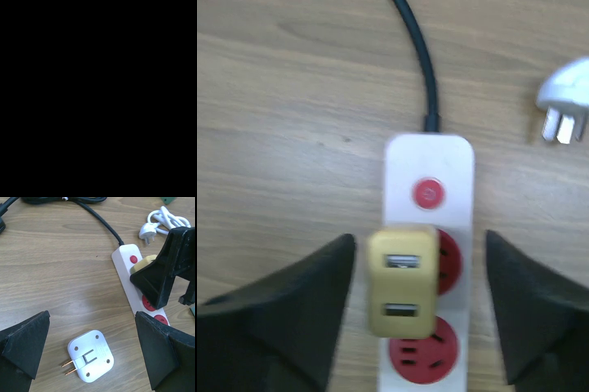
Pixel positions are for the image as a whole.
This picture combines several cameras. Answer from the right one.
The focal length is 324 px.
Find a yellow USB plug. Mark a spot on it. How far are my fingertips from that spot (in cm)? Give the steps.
Where the fingertips would meet: pixel (418, 240), depth ≈ 14.9 cm
Yellow USB plug: pixel (403, 281), depth ≈ 11.9 cm
Forward = object depth − fingertip depth = 11.9 − 14.9 = -3.0 cm
Right of the fingertips ≈ -0.5 cm
Down from the fingertips ≈ 1.2 cm
Straight-line distance = √(forward² + right² + down²) = √((-3.0)² + (-0.5)² + 1.2²) = 3.3 cm
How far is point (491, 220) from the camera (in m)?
0.20
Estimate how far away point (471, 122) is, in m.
0.20
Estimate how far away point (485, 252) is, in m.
0.14
